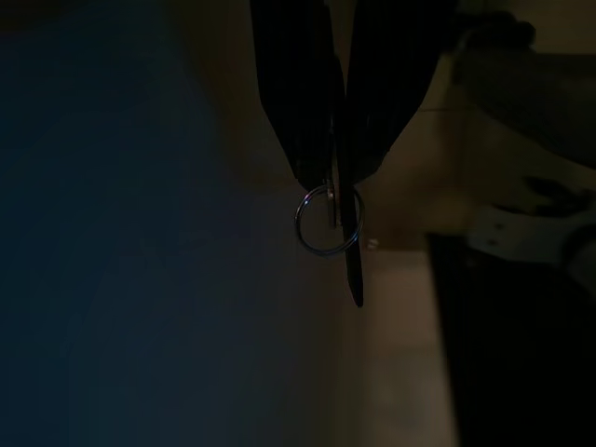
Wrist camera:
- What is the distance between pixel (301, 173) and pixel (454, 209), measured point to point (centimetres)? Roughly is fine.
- Approximately 83 centimetres.
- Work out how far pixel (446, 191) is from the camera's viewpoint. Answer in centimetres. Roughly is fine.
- Roughly 83 centimetres from the viewpoint.
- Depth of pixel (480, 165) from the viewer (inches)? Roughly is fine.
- Its depth is about 31 inches.
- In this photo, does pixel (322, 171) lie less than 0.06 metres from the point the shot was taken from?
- no
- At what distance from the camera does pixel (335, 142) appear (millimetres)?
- It's roughly 80 millimetres from the lens.
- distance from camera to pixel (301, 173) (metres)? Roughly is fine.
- Its depth is about 0.09 metres.
